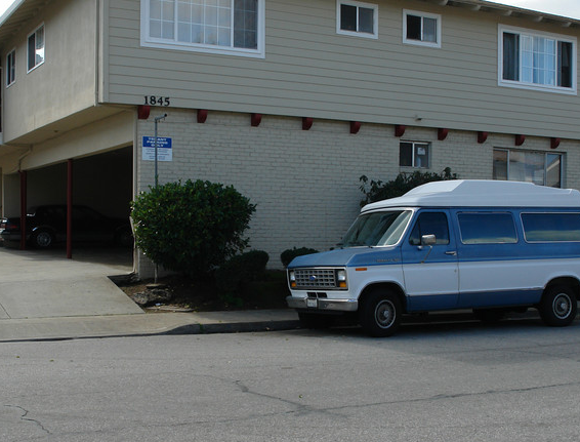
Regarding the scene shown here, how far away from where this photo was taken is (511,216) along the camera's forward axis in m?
12.8

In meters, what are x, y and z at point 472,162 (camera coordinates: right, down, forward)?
(4.56, -1.46, 19.71)

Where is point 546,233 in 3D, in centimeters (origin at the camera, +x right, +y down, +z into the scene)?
(423, 20, 1310)

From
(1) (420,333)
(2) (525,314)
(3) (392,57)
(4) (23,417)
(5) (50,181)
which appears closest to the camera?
(4) (23,417)

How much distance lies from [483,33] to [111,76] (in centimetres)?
968

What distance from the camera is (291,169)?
17.1 m

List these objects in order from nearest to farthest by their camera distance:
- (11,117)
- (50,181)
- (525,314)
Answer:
1. (525,314)
2. (11,117)
3. (50,181)

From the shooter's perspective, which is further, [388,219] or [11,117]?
[11,117]

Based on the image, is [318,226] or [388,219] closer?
[388,219]

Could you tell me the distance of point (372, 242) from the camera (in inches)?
480

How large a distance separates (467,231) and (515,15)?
9.46m

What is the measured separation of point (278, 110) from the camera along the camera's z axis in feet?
54.8

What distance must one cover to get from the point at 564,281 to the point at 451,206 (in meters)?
2.53

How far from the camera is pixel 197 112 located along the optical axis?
15.9 metres

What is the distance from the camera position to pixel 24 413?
6.77 metres

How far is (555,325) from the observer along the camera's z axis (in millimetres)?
13121

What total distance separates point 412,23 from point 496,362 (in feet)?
36.6

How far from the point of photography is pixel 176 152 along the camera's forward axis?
15745 millimetres

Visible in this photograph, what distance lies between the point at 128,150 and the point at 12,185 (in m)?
6.35

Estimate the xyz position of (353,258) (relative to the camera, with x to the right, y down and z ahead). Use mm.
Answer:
(911, 547, 11440)

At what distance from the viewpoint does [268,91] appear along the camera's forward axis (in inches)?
653

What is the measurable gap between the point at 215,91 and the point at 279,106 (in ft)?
4.94

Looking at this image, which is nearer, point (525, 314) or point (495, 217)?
point (495, 217)
